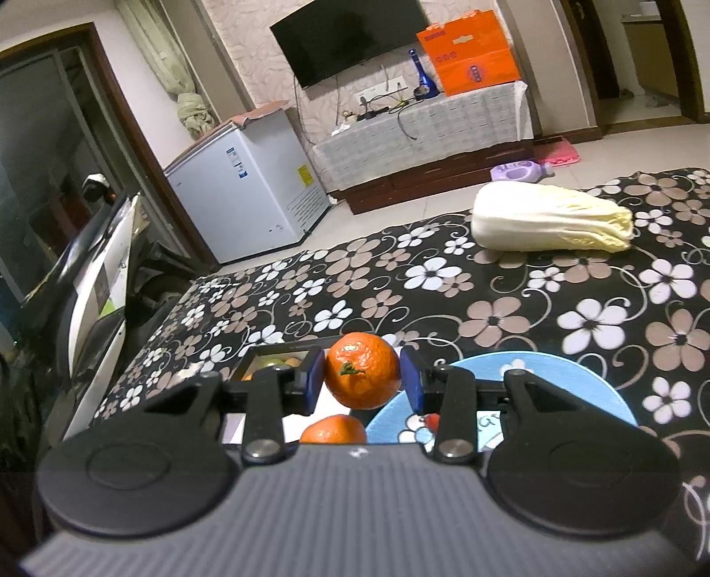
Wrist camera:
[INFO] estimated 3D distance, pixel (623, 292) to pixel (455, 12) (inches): 76
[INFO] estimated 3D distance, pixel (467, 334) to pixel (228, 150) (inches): 72
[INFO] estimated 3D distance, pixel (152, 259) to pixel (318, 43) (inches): 63
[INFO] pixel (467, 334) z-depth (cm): 31
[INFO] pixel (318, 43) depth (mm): 1708
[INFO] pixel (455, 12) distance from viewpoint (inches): 56
